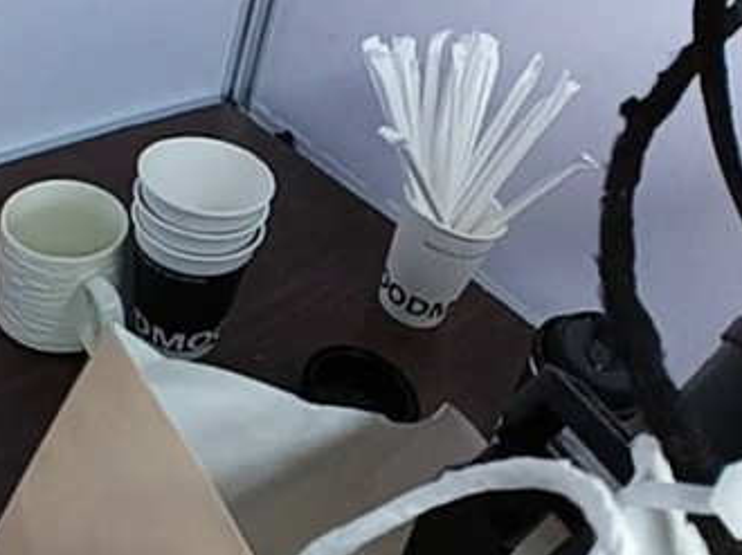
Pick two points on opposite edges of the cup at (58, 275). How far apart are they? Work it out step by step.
Physical size ≈ 12.3 cm
Edges: (54, 352), (63, 181)
Size in the image = √((63 − 54)² + (352 − 181)²) = 171 px
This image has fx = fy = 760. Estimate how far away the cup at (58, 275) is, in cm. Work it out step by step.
Distance = focal length × physical size ÷ size in the image = 760 × 12.3 ÷ 171 = 54.7 cm
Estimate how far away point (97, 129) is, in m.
0.788
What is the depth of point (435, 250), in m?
0.580
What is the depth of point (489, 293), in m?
0.704
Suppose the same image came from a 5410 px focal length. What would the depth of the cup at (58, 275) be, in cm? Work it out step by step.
Distance = focal length × physical size ÷ size in the image = 5410 × 12.3 ÷ 171 = 389.1 cm
